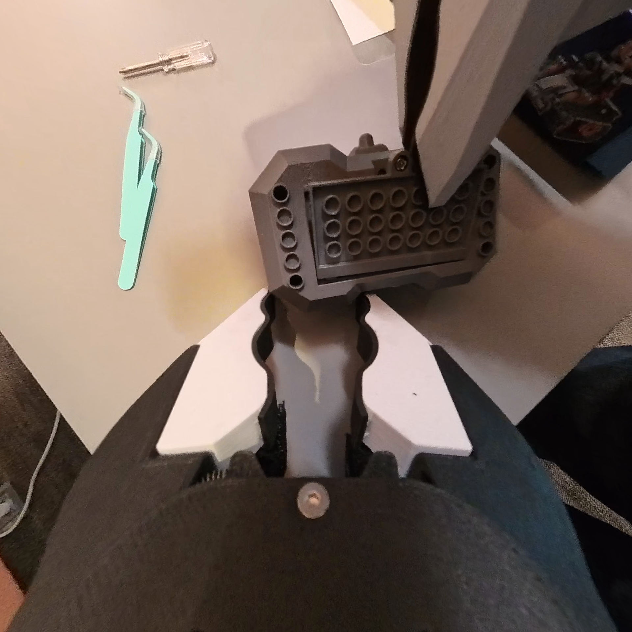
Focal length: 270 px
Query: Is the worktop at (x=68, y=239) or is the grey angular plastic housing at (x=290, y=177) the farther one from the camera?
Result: The worktop is the more distant one.
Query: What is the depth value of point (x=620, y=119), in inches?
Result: Maybe 5.2 in.
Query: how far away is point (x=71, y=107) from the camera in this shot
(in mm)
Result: 169 mm.
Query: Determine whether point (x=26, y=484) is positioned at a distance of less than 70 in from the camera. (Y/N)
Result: Y
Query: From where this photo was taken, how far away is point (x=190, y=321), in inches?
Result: It's about 6.0 in away.
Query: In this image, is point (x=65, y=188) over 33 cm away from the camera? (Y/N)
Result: N
